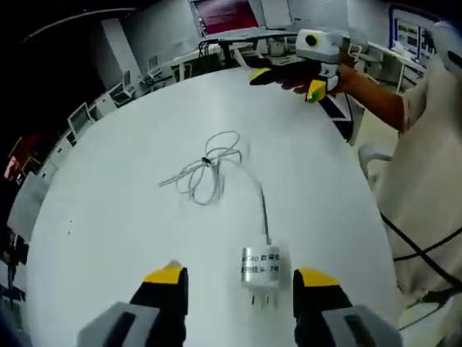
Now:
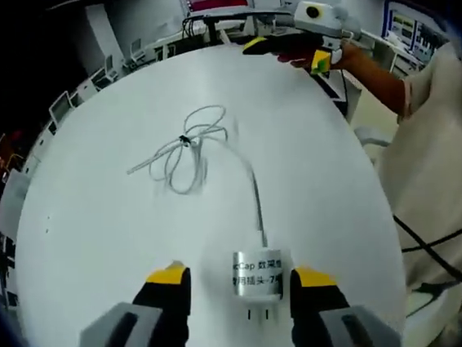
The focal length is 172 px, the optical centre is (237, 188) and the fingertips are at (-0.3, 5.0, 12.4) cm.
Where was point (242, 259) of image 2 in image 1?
[249, 253]
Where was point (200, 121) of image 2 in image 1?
[219, 144]
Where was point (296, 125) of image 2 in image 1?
[300, 148]
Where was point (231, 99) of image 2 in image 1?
[245, 123]
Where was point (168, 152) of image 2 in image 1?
[192, 171]
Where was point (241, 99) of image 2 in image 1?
[253, 124]
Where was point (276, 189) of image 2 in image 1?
[280, 202]
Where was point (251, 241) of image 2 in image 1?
[258, 240]
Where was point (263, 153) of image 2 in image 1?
[271, 172]
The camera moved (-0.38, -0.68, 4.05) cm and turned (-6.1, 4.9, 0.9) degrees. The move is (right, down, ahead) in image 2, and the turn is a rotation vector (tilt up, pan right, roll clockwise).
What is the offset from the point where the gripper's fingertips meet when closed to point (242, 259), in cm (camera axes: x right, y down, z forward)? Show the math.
Same point in image 1: (249, 253)
Lens distortion: small
Without the rotation = (249, 253) rotated by (6.1, -4.9, -0.9) degrees = (235, 233)
Disparity in y = 233 - 259 = -26 px
Pixels from centre = 233 - 188 = 45 px
Depth = (focal length * move down - pixels from centre * move ahead) / disparity = (172 * (-0.68) - 45 * 4.05) / (-26) = (-116.96 - 182.25) / (-26) = -299.21 / (-26) = 11.5 cm
Right of the camera: about 0.4 cm
Down from the camera: about 5.1 cm
Offset = (right, down, depth) - fingertips = (0.4, 5.1, 11.5) - (-0.3, 5.0, 12.4) = (0.7, 0.1, -0.9) cm
Between the fingers? yes
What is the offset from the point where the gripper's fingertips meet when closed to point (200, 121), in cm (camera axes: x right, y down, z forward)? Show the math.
Same point in image 1: (219, 144)
Lens distortion: small
Without the rotation = (219, 144) rotated by (6.1, -4.9, -0.9) degrees = (202, 124)
Disparity in y = 124 - 121 = 3 px, too small to triangulate
Depth: about 24.7 cm
Right of the camera: about -5.6 cm
Down from the camera: about -10.3 cm
Offset = (right, down, depth) - fingertips = (-5.6, -10.3, 24.7) - (-0.3, 5.0, 12.4) = (-5.3, -15.3, 12.3) cm
Between the fingers? no
